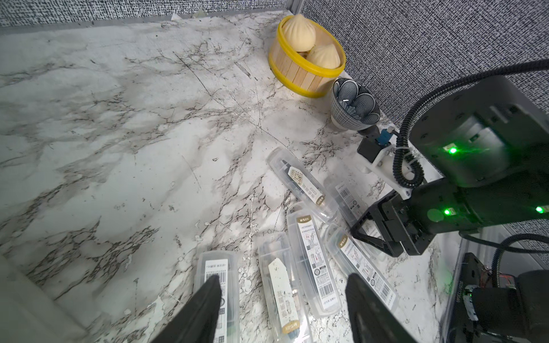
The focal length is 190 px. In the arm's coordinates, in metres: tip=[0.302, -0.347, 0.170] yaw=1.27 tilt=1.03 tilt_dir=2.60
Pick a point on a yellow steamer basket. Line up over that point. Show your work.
Yellow steamer basket: at (309, 79)
Where the gripper would land: (231, 287)
Gap right in the picture ≈ 0.108 m
Gap up in the picture ≈ 0.346 m
Picture right, in the arm's axes = (cos(yaw), sin(yaw)) = (cos(1.27), sin(1.27)) = (0.296, 0.955)
Picture up, in the arm's axes = (-sin(yaw), cos(yaw)) = (-0.955, 0.296)
Move = gap right · picture right + gap up · picture up = 0.108 · (0.296, 0.955) + 0.346 · (-0.955, 0.296) = (-0.298, 0.206) m
Target = tip + move = (0.302, -0.347) + (-0.298, 0.206) = (0.004, -0.141) m
Distance to move = √((-0.298)² + 0.206²) = 0.362 m
Lined up to begin with (within 0.02 m)? 0.362 ≥ 0.02, so no
